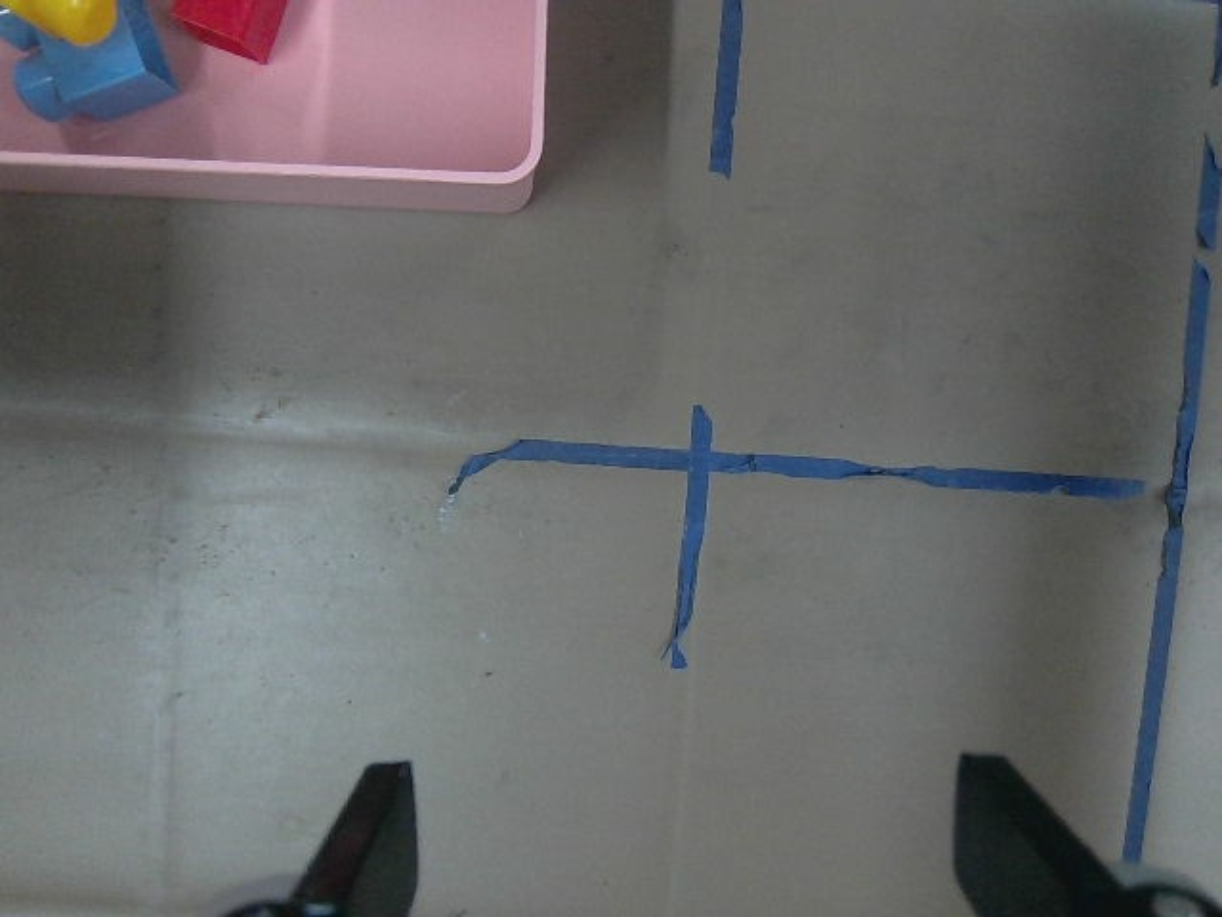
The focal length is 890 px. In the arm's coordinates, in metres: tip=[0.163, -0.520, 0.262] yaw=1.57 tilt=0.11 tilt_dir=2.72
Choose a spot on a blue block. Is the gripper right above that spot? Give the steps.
Blue block: at (104, 81)
Where the gripper would land: (618, 573)
Error right in the picture ≈ -0.208 m
Error up in the picture ≈ 0.216 m
Picture right, in the arm's axes = (cos(yaw), sin(yaw)) = (cos(1.57), sin(1.57)) = (0.001, 1.000)
Picture up, in the arm's axes = (-sin(yaw), cos(yaw)) = (-1.000, 0.001)
Move = error right × picture right + error up × picture up = -0.208 × (0.001, 1.000) + 0.216 × (-1.000, 0.001) = (-0.216, -0.208) m
New position = tip + move = (0.163, -0.520) + (-0.216, -0.208) = (-0.053, -0.728) m
Length of the move = √((-0.216)² + (-0.208)²) = 0.300 m
Lined up (within 0.02 m)? 0.300 ≥ 0.02, so no
